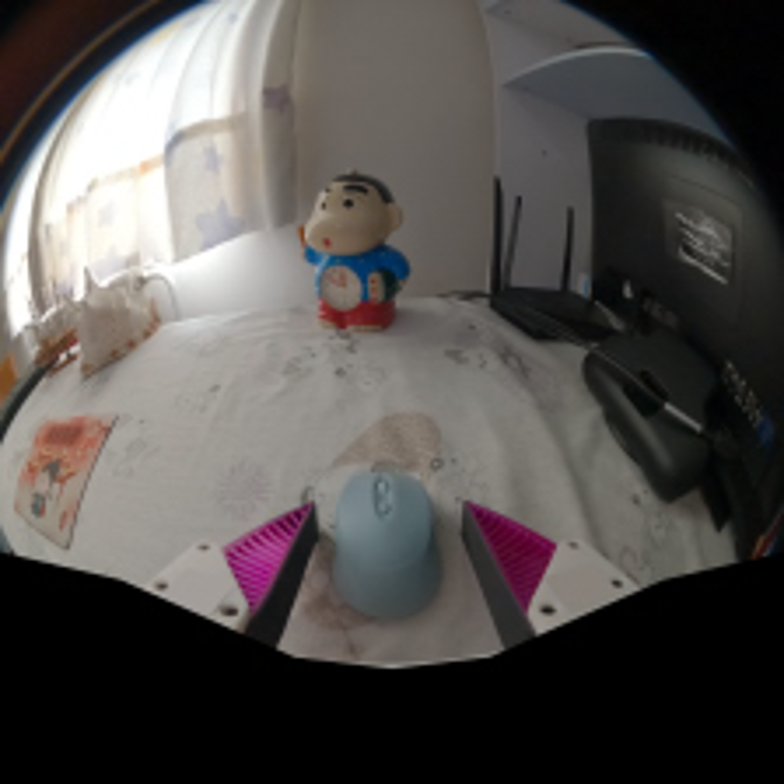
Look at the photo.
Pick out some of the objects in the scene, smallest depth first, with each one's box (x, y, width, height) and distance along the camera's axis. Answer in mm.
light blue computer mouse: [332, 472, 109, 148]; 146 mm
cartoon boy figurine: [301, 172, 109, 160]; 365 mm

